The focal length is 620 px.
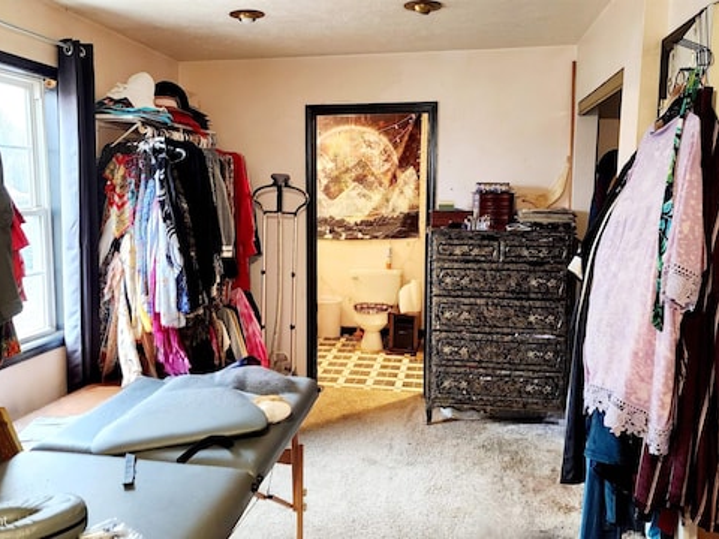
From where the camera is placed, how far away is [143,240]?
124 inches

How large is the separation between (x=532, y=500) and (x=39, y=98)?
116 inches

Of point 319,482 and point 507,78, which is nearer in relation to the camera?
point 319,482

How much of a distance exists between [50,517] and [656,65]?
2.31 metres

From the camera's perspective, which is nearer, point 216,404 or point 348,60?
point 216,404

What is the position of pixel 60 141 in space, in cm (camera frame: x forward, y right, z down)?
(290, -142, -61)

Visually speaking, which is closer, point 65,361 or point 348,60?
point 65,361

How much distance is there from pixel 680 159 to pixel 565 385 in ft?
7.59

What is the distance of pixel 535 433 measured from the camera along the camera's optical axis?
3663 mm

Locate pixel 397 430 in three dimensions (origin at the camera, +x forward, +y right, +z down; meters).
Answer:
(3.69, 0.22, 0.95)

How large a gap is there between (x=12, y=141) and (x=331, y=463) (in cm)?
218

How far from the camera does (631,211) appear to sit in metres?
1.76

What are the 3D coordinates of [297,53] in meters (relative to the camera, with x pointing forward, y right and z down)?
(4.01, -0.40, -1.40)

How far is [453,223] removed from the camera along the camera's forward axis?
12.7 ft

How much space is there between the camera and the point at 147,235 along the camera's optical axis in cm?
314

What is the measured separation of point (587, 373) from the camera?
6.09ft

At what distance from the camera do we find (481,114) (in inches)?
158

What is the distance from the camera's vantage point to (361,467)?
3.17 metres

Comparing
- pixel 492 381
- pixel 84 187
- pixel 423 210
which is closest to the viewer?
pixel 84 187

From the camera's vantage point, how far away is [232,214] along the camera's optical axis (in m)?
3.95

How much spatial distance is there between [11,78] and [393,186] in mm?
3562

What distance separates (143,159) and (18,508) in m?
2.32

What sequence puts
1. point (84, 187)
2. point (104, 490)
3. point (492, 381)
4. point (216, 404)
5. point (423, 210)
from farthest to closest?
point (423, 210), point (492, 381), point (84, 187), point (216, 404), point (104, 490)
